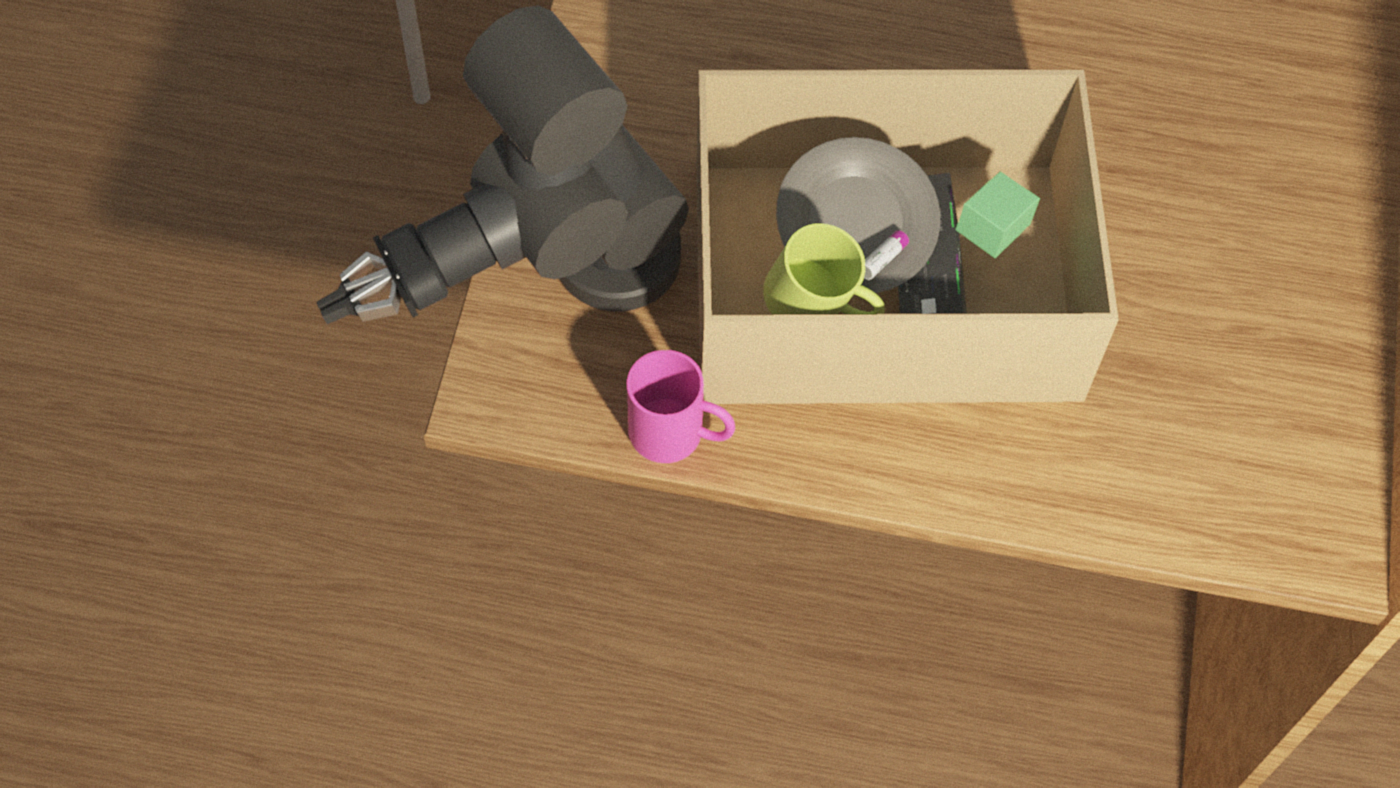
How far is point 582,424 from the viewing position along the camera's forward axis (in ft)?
6.554

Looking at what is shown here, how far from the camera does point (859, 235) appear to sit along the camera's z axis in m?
1.993

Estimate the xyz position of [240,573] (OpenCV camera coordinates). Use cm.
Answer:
(-67.7, 26.5, 285.6)

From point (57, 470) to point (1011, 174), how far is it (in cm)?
157.1

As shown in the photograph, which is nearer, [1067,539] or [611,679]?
[1067,539]

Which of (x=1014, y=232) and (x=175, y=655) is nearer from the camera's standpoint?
(x=1014, y=232)

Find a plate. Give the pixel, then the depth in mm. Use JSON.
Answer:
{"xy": [863, 202], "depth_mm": 2002}

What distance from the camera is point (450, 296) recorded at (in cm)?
308.7

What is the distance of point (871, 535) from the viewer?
114.41 inches

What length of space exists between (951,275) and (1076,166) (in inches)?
7.41

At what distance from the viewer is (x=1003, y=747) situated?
2.755m

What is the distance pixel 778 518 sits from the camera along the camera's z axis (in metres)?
2.916

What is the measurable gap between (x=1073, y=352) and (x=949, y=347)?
12.6cm

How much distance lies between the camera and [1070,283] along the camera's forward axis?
80.85 inches

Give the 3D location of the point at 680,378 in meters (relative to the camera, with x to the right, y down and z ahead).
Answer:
(-0.020, -0.016, 1.963)

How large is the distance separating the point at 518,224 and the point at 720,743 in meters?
1.177

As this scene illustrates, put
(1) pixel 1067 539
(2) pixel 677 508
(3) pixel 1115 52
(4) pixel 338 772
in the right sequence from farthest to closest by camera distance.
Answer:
(2) pixel 677 508 → (4) pixel 338 772 → (3) pixel 1115 52 → (1) pixel 1067 539

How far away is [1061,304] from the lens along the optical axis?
81.65 inches
